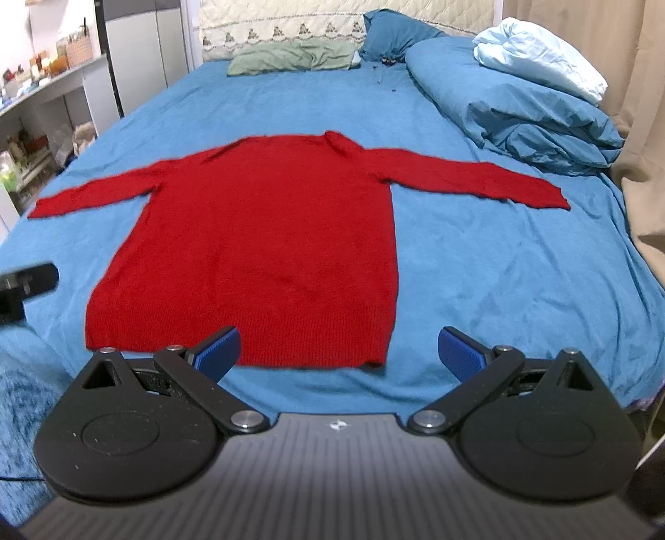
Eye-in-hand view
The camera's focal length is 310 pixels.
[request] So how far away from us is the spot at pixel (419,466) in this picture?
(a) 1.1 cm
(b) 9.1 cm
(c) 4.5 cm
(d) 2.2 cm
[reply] (c) 4.5 cm
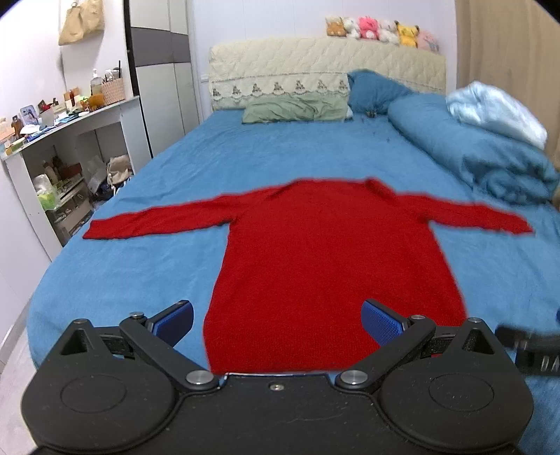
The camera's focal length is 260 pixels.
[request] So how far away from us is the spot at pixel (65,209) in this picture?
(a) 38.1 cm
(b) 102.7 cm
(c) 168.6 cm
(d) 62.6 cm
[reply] (b) 102.7 cm
